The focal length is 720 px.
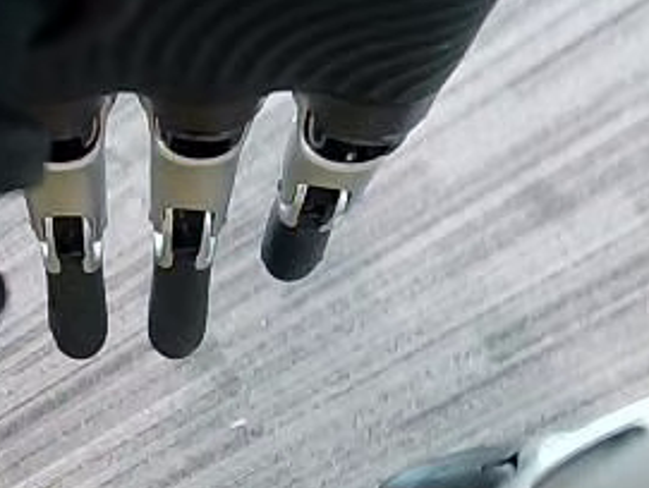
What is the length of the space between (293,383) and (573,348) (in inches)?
7.60

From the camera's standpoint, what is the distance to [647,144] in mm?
588

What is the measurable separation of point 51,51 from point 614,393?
1.767 feet

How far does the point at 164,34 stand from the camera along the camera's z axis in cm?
6.9

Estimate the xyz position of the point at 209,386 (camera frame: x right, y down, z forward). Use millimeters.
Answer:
(-90, 112, 570)

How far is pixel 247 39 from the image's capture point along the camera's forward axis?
73mm

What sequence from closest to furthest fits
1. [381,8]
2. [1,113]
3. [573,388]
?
[1,113] → [381,8] → [573,388]

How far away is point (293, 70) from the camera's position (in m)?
0.080

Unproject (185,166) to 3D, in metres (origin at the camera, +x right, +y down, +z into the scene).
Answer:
(-0.022, -0.013, 0.119)

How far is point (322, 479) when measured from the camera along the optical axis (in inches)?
21.40

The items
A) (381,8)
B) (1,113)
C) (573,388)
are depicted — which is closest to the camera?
(1,113)

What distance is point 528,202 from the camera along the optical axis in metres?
0.586

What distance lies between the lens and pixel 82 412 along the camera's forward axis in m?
0.574

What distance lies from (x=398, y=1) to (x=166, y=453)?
1.758 feet

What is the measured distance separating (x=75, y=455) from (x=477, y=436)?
316 millimetres

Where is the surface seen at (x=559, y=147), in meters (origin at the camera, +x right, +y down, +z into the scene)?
(0.159, -0.064, 0.594)

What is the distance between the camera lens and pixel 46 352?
1.944ft

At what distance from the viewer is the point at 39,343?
595 millimetres

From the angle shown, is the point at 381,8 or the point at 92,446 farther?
the point at 92,446

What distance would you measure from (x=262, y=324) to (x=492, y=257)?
0.172 metres

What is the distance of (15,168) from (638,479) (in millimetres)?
144

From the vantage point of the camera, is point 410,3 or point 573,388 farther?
point 573,388
